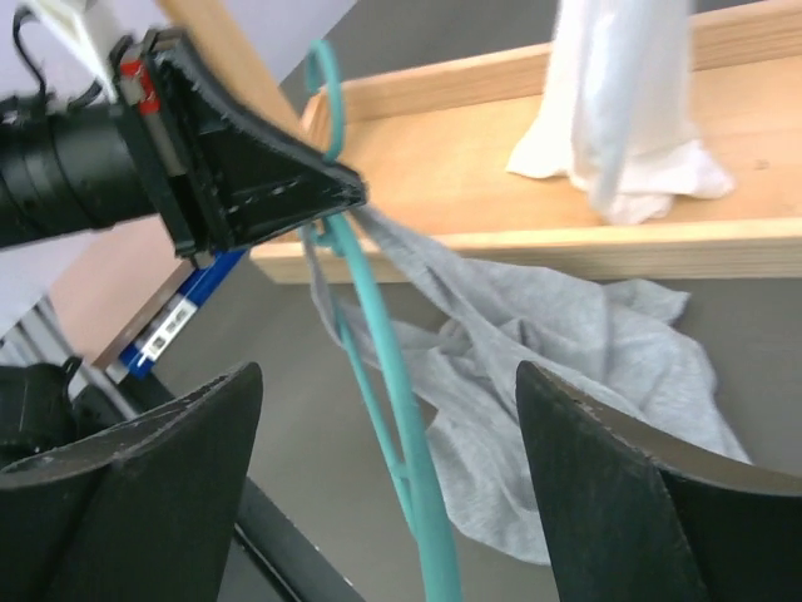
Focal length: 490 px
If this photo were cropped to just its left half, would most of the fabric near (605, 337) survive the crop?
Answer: no
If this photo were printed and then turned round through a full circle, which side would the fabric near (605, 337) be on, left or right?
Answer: right
